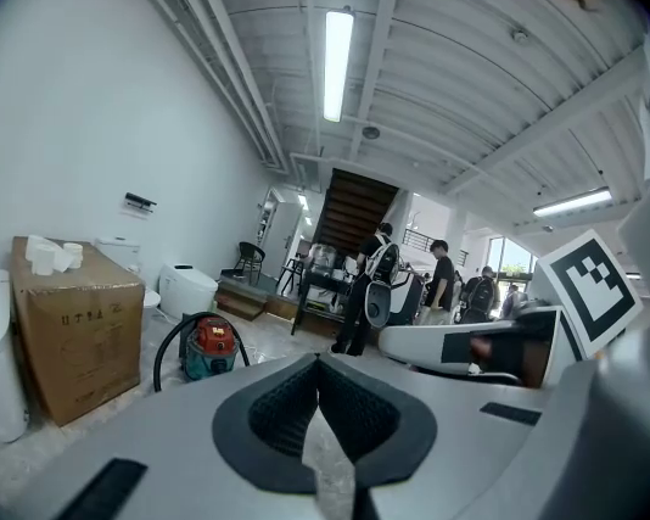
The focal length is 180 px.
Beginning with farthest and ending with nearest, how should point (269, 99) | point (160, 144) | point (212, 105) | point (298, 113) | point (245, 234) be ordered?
point (245, 234) → point (298, 113) → point (269, 99) → point (212, 105) → point (160, 144)

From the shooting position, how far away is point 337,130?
2.37m

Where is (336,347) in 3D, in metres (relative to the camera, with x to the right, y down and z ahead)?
(0.141, 1.021, 2.023)

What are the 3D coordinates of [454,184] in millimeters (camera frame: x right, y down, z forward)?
(2040, -1191, 2488)

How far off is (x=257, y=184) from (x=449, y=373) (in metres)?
3.81

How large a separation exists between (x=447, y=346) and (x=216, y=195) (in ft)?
9.09

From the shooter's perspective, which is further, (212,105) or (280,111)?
(280,111)

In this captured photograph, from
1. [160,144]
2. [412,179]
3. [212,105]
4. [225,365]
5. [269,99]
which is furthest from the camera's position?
[412,179]

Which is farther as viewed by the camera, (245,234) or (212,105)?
(245,234)

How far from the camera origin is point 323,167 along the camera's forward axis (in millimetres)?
3100

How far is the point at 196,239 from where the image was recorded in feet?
6.78

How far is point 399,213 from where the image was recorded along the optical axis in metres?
3.17

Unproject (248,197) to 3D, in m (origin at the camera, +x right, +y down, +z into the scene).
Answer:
(-1.385, -1.151, 3.143)

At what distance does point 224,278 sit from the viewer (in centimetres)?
283.5

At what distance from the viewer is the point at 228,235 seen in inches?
111.12

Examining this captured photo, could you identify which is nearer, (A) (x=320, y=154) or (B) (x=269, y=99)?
(B) (x=269, y=99)

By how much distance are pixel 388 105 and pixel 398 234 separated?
6.319ft

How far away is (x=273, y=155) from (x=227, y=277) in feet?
7.36

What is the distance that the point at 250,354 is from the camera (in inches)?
58.59

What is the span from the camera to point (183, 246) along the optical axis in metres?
1.85

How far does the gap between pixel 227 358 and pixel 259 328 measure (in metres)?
1.27

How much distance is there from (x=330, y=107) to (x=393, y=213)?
2378 mm

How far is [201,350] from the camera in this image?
82.9cm
